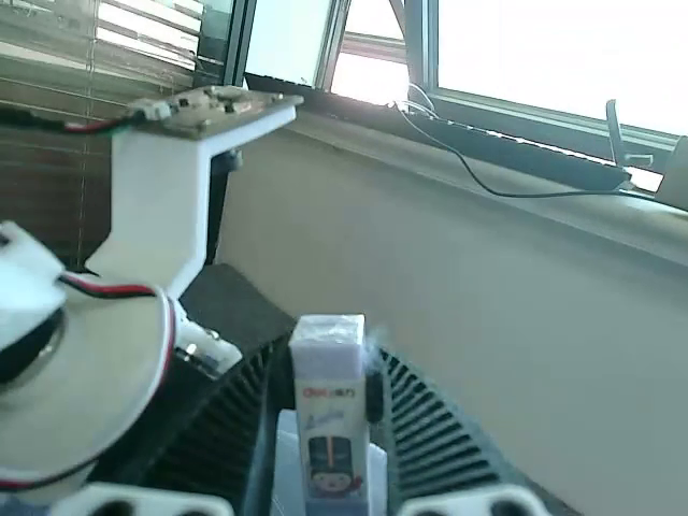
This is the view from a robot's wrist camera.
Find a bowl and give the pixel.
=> no bowl in this image
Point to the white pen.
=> no white pen in view
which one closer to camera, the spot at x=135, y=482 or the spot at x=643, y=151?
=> spot at x=135, y=482
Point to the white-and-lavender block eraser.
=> x=325, y=420
